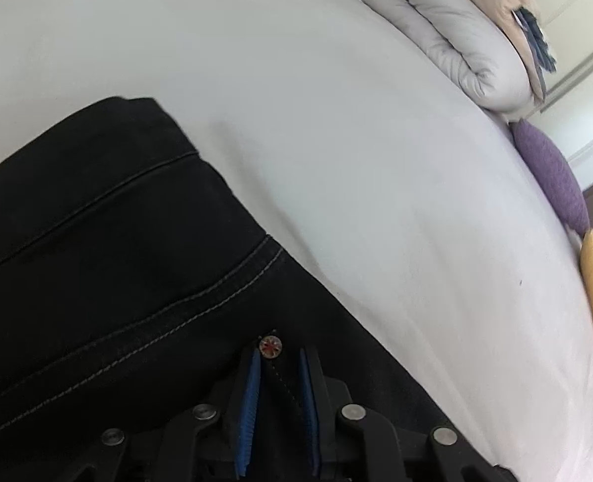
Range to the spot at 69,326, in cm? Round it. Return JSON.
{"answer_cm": 9}

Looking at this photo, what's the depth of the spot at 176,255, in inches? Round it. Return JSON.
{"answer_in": 5}

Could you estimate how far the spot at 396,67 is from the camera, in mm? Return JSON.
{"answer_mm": 438}

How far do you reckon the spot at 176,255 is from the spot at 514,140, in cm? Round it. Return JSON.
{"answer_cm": 102}

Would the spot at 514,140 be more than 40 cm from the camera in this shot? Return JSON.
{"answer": true}

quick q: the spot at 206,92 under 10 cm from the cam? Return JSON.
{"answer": false}

